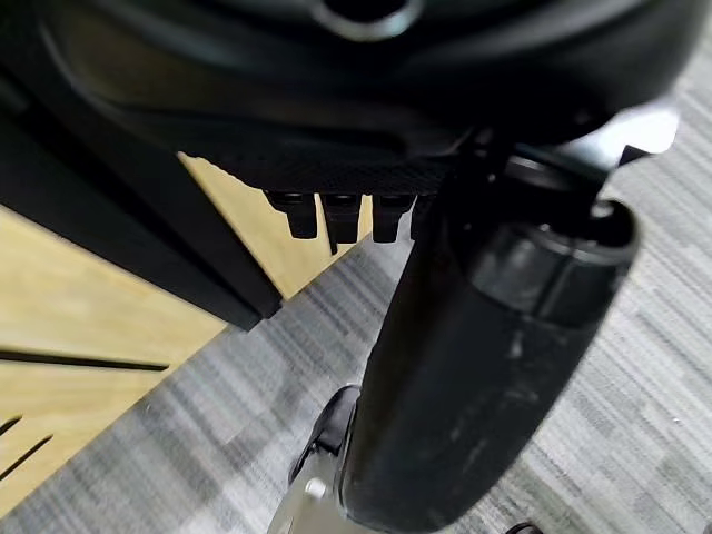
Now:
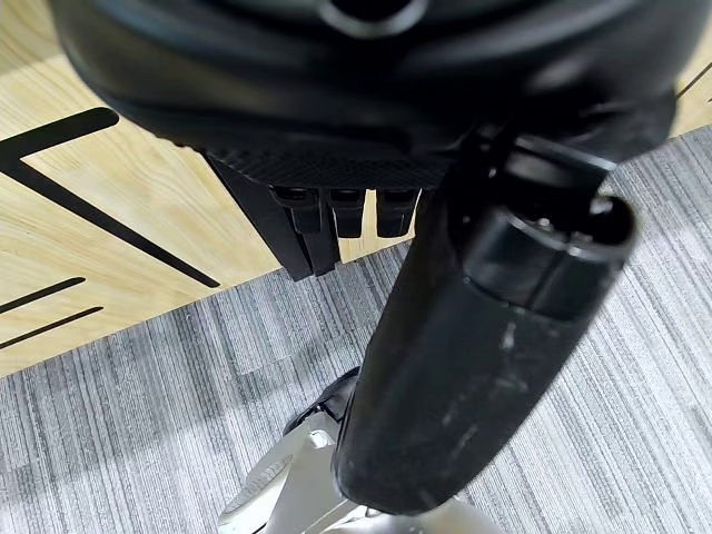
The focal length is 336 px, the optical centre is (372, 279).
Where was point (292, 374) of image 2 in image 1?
[276, 423]
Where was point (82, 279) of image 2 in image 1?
[19, 417]
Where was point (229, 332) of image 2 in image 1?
[198, 406]
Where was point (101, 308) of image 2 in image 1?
[51, 437]
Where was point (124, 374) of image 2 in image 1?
[102, 490]
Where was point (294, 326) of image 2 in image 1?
[262, 376]
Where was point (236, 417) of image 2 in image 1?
[236, 487]
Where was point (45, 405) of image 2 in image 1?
out of view
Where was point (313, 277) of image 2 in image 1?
[264, 321]
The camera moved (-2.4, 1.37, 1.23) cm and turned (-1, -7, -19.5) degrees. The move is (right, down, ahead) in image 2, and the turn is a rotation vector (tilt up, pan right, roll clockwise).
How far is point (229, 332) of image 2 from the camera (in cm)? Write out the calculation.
Same point in image 1: (198, 406)
Lens distortion: small
Without the rotation = (198, 406) rotated by (1, 7, 19.5) degrees = (219, 338)
Disparity in x = 219 - 229 = -10 px
Pixels from centre = 219 - 372 = -153 px
Depth = (focal length * move right - pixels from centre * move ahead) / disparity = (336 * (-2.4) - (-153) * 1.23) / (-10) = (-806.4 - (-188.19)) / (-10) = -618.21 / (-10) = 61.8 cm
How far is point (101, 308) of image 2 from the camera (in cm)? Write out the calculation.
Same point in image 1: (51, 437)
Lens distortion: small
Without the rotation = (51, 437) rotated by (1, 7, 19.5) degrees = (94, 317)
Disparity in y = 317 - 308 = 9 px, too small to triangulate
Depth ≈ 43.0 cm
